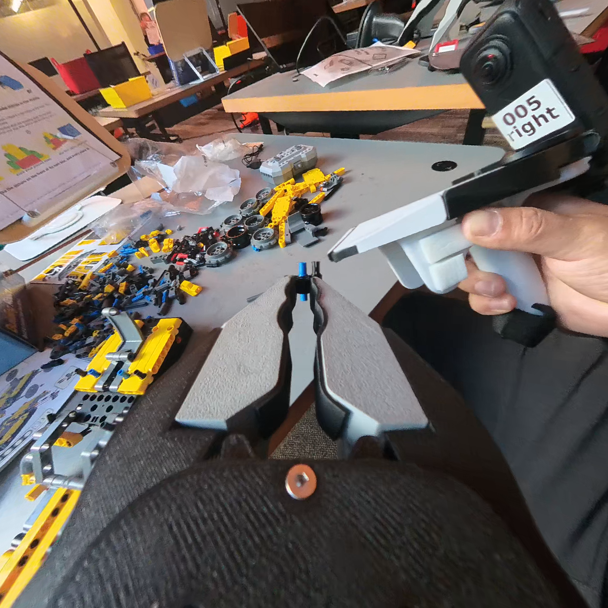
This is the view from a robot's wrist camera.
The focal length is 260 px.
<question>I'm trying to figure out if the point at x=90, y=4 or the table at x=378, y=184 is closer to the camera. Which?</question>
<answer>the table at x=378, y=184</answer>
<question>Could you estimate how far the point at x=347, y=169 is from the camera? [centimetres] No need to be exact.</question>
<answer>45 centimetres</answer>
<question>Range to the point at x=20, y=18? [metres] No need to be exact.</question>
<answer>3.59 metres</answer>
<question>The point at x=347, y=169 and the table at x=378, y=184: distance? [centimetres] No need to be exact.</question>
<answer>8 centimetres</answer>
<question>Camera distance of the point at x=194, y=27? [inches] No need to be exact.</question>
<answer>60 inches</answer>
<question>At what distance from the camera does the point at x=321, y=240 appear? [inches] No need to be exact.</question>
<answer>13 inches</answer>
